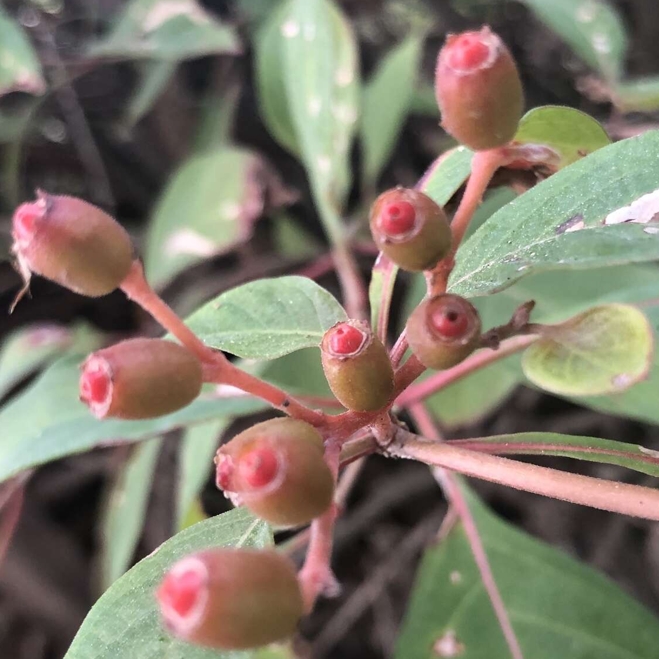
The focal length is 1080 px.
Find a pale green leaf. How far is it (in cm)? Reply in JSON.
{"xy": [268, 317], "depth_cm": 8.7}
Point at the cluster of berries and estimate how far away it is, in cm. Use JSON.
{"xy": [345, 351], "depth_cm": 7.1}
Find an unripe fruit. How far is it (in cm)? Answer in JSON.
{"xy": [230, 599], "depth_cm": 6.1}
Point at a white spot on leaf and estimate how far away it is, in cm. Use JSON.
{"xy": [647, 206], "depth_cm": 7.3}
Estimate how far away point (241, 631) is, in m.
0.06
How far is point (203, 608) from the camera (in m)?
0.06
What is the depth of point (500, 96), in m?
0.07
